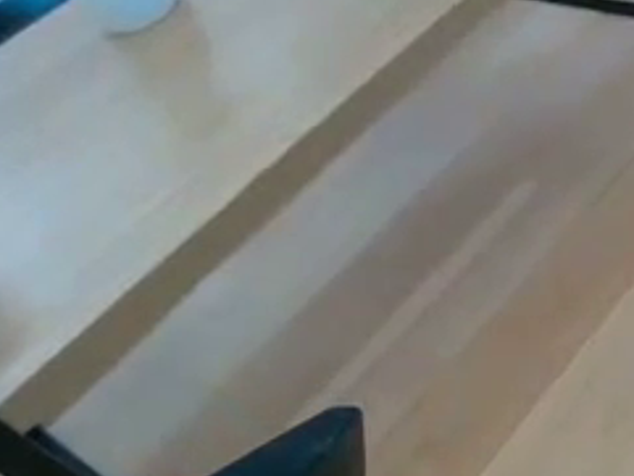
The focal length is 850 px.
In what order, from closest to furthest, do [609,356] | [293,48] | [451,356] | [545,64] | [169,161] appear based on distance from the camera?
1. [169,161]
2. [293,48]
3. [609,356]
4. [451,356]
5. [545,64]

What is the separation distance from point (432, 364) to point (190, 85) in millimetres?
156

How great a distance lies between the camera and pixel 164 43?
0.355m

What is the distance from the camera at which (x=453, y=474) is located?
0.334 meters

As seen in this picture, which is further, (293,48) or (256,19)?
(256,19)

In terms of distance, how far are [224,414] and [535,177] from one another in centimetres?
19.8

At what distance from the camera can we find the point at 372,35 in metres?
0.303

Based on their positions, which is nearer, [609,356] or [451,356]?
[609,356]

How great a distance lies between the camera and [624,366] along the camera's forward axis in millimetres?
336

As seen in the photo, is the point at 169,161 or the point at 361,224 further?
the point at 361,224

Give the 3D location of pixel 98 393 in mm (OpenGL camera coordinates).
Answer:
(-106, -79, -453)

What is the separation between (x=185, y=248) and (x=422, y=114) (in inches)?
11.53

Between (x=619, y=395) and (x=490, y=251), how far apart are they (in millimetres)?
113

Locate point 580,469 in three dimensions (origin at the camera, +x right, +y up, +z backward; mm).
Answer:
(101, -89, -311)

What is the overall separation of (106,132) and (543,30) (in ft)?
1.065

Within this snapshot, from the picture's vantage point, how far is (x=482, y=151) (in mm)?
476

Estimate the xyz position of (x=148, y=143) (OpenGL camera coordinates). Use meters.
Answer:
(-0.053, 0.031, -0.303)

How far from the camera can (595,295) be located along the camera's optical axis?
1.213ft

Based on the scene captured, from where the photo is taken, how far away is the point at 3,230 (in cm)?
29.7

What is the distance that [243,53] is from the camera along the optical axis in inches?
12.87

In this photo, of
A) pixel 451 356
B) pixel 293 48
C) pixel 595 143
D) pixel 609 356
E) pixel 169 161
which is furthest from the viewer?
pixel 595 143

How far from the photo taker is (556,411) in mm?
334

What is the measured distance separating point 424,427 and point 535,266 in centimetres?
9.8
